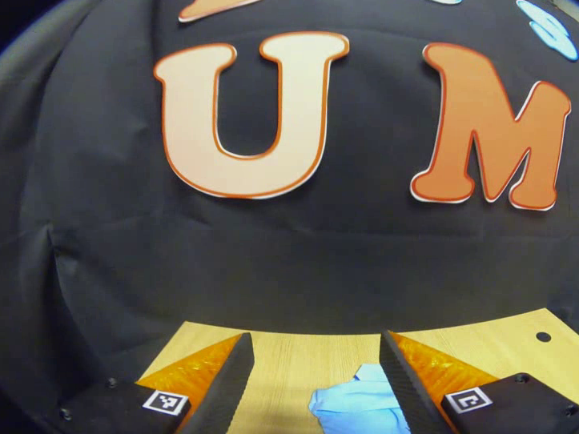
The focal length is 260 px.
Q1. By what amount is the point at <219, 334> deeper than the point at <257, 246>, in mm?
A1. approx. 105 millimeters

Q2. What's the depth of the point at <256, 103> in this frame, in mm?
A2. approx. 386 millimeters

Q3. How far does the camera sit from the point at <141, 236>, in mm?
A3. approx. 477 millimeters

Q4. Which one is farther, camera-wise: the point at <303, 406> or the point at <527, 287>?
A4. the point at <527, 287>

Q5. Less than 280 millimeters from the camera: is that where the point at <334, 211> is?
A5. no

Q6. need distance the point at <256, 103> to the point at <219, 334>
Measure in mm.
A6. approx. 608 millimeters

